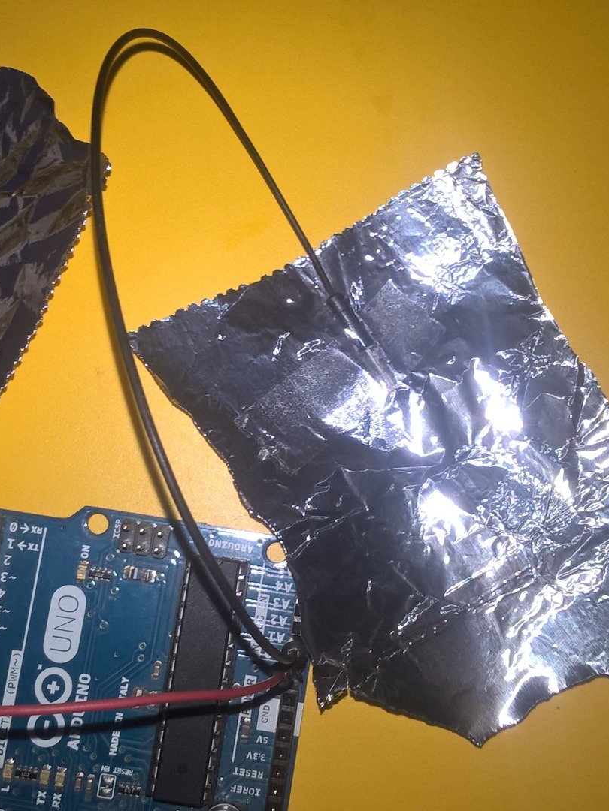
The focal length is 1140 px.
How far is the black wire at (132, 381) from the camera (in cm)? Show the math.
Endpoints: (92, 104), (297, 658)
Actual size ~ 8.4 cm
Size in pixels = sqrt((297 - 92)**2 + (658 - 104)**2) = 591 px
Distance = focal length * actual size / size in pixels = 1140 * 8.4 / 591 = 16.2 cm
